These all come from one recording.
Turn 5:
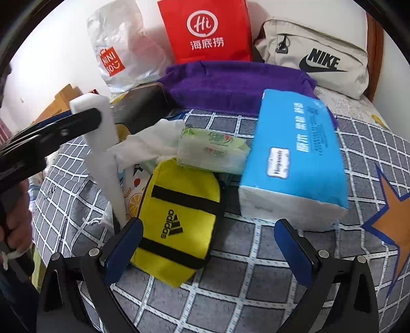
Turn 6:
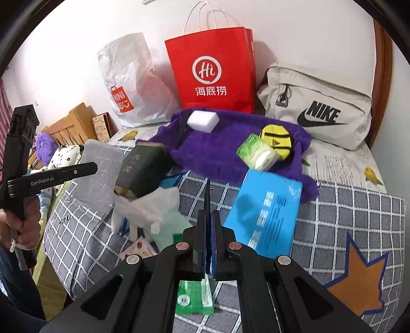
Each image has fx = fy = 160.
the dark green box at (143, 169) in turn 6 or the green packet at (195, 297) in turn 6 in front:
the green packet
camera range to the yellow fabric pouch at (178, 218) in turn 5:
126 mm
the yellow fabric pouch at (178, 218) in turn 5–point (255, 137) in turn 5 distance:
94 mm
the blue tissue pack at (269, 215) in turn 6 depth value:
173 mm
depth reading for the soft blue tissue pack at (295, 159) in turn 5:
104 mm
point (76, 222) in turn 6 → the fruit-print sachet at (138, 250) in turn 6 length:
205 mm
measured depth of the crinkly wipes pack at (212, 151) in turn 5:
113 mm
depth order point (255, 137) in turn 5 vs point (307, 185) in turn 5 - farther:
point (255, 137) in turn 5
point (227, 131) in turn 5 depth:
218 mm
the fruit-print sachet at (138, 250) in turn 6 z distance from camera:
212 mm
